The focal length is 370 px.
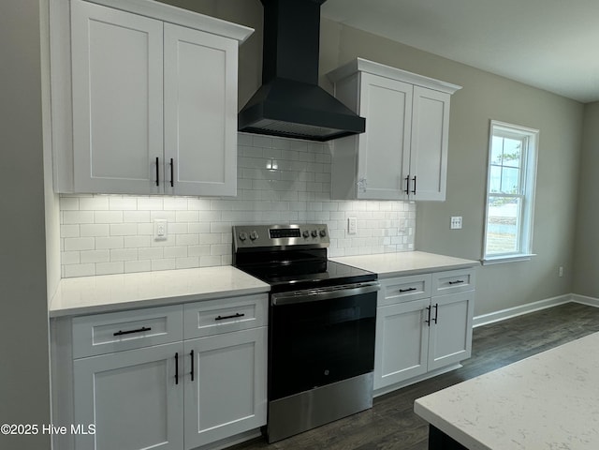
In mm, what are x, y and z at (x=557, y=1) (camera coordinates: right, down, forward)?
(1782, -1543, 2557)

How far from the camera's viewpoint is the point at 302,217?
2.88 meters

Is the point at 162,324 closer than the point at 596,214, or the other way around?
the point at 162,324

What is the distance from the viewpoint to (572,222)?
17.0 ft

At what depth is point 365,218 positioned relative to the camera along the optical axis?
3182 mm

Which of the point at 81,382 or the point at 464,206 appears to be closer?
the point at 81,382

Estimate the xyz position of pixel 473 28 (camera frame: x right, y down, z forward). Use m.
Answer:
(1.40, -1.58, 2.98)

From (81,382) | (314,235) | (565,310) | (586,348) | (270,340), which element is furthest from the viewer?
(565,310)

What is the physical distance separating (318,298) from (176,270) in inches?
37.3

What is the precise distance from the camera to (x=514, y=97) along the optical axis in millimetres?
4227

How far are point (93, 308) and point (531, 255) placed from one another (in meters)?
4.81

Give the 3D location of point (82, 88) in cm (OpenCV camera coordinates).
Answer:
(-106, -67, 181)

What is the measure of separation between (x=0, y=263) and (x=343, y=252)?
7.34 feet

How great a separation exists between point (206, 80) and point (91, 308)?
1.34 metres

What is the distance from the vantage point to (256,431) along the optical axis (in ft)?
7.18

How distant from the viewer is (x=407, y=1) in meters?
2.59

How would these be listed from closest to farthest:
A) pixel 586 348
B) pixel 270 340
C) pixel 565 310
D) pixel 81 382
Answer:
pixel 586 348, pixel 81 382, pixel 270 340, pixel 565 310

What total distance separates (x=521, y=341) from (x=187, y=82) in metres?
3.89

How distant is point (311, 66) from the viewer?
250cm

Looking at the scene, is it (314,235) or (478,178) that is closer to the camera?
(314,235)

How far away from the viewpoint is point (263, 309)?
205cm

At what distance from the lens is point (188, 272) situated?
2352 mm

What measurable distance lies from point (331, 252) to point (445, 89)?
1.63 metres
